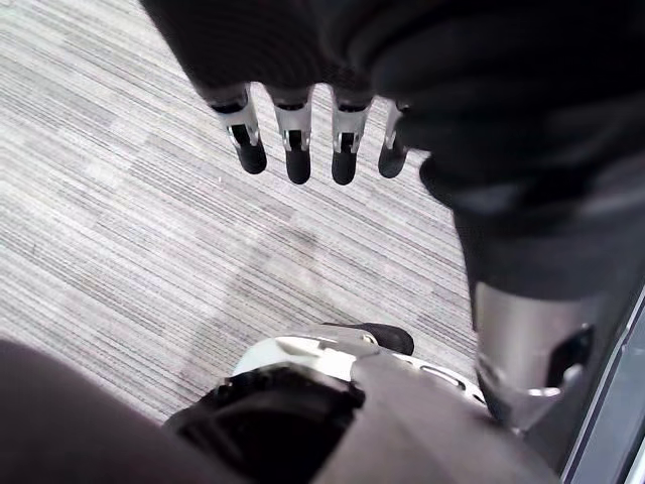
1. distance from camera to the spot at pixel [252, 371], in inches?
roughly 5.0 inches
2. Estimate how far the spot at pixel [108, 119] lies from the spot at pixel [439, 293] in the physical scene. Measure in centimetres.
roughly 75.9 centimetres
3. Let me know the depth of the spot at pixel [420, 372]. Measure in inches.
roughly 4.5 inches
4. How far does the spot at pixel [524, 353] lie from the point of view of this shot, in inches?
roughly 2.7 inches
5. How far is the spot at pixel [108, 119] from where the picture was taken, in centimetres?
roughly 62.7 centimetres
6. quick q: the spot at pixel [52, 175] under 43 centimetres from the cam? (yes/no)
no
